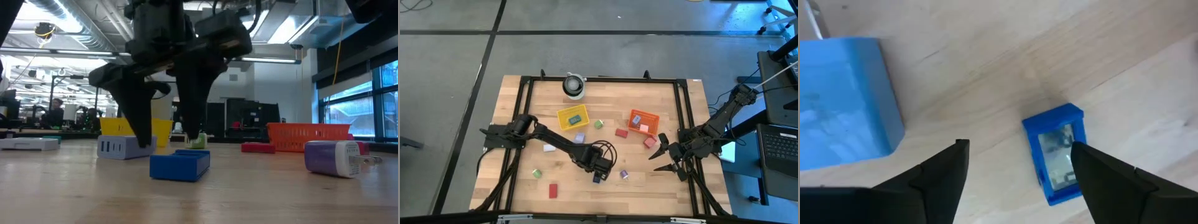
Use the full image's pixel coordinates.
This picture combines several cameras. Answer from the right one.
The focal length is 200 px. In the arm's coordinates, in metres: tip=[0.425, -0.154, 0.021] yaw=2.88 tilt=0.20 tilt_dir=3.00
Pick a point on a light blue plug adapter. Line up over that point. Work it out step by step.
Light blue plug adapter: pixel (843, 112)
Spot straight below the gripper: (1008, 130)
Error right in the picture ≈ -0.079 m
Error up in the picture ≈ 0.028 m
Picture right, in the arm's axes = (cos(yaw), sin(yaw)) = (cos(2.88), sin(2.88)) = (-0.966, 0.259)
Picture up, in the arm's axes = (-sin(yaw), cos(yaw)) = (-0.259, -0.966)
Move = error right × picture right + error up × picture up = -0.079 × (-0.966, 0.259) + 0.028 × (-0.259, -0.966) = (0.069, -0.048) m
Goal = tip + move = (0.425, -0.154) + (0.069, -0.048) = (0.494, -0.202) m
Length of the move = √(0.069² + (-0.048)²) = 0.084 m
Lined up already (within 0.02 m)? 0.084 ≥ 0.02, so no
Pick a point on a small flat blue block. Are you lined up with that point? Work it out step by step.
Small flat blue block: pixel (1055, 163)
Spot straight below the gripper: (1008, 130)
Error right in the picture ≈ 0.030 m
Error up in the picture ≈ -0.023 m
Picture right, in the arm's axes = (cos(yaw), sin(yaw)) = (cos(2.88), sin(2.88)) = (-0.966, 0.259)
Picture up, in the arm's axes = (-sin(yaw), cos(yaw)) = (-0.259, -0.966)
Move = error right × picture right + error up × picture up = 0.030 × (-0.966, 0.259) + (-0.023) × (-0.259, -0.966) = (-0.023, 0.030) m
Goal = tip + move = (0.425, -0.154) + (-0.023, 0.030) = (0.402, -0.124) m
Length of the move = √((-0.023)² + 0.030²) = 0.038 m
Lined up (within 0.02 m)? 0.038 ≥ 0.02, so no
